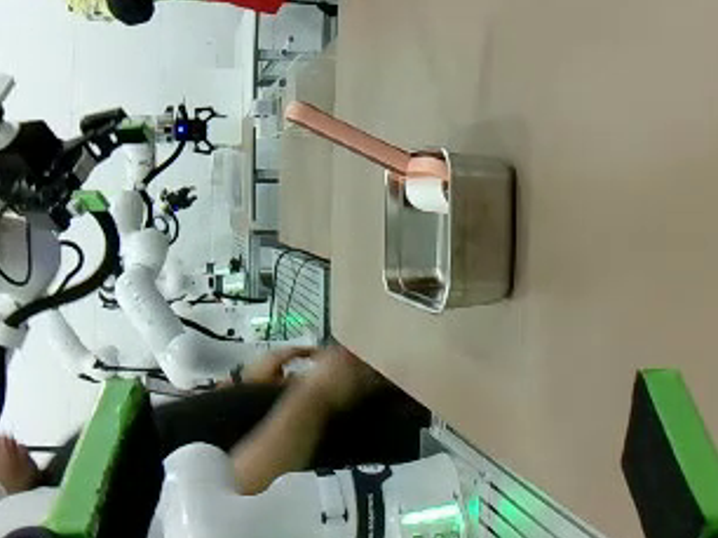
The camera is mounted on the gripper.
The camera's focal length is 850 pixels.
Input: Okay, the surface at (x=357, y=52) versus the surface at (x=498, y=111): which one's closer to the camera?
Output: surface at (x=498, y=111)
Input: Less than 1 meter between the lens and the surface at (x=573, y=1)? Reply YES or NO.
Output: YES
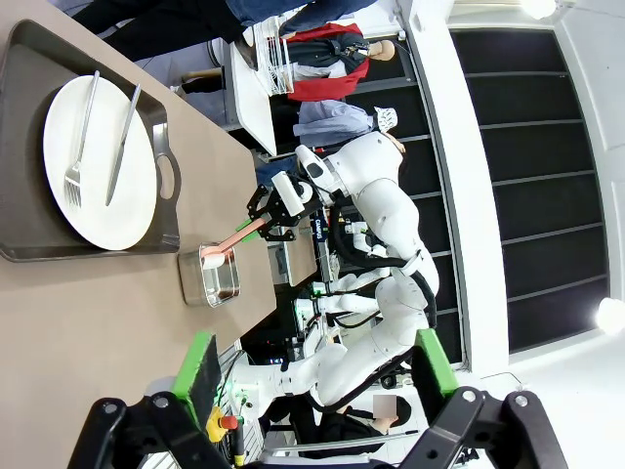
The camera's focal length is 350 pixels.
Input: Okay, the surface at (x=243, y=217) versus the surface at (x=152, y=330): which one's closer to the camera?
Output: surface at (x=152, y=330)
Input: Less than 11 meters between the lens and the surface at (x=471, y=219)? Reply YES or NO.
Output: YES
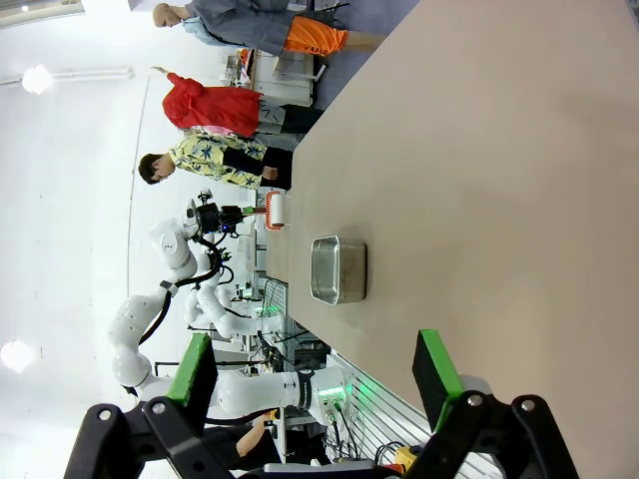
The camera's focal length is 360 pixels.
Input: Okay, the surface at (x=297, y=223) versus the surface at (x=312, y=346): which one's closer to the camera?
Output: surface at (x=297, y=223)
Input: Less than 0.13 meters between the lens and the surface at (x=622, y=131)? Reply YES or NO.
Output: NO
